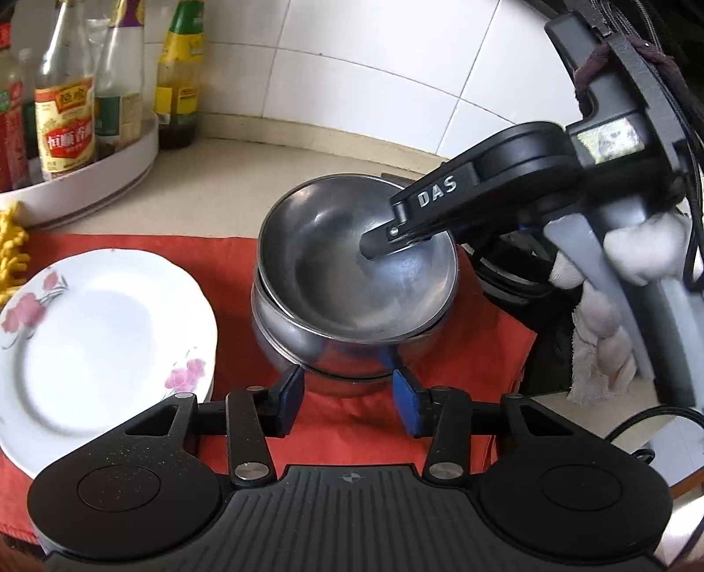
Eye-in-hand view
Can you tell how far the top bowl at column 352, row 259 is from the camera? The distance from the camera to the top bowl at column 352, row 259 is 172mm.
Who's farther from the camera here, the white turntable rack at column 88, row 176 or point column 553, row 96? Of the white turntable rack at column 88, row 176 and point column 553, row 96, the more remote from the camera is point column 553, row 96.
How far is the red cloth at column 475, row 352 from me, looking through this camera? The camera depth at the red cloth at column 475, row 352 is 251mm.
If I'm looking through this camera, how far away is point column 148, row 103? The camera depth at point column 148, row 103 is 385mm.
is point column 463, row 333 further away than 500mm from cam
True or false? False
Next, the distance between point column 463, row 333 and the white turntable rack at column 88, row 176. Going straight from point column 463, row 333 to the white turntable rack at column 88, row 176 covers 386mm.
Work out how far point column 409, row 448 is from point column 354, row 49. The 3D distance between point column 409, row 448 and point column 354, row 49 comes to 528mm.
Which is nearer in depth, point column 409, row 448 or point column 177, row 408? When point column 409, row 448 and point column 177, row 408 are compared by distance to the camera, the closer is point column 177, row 408.
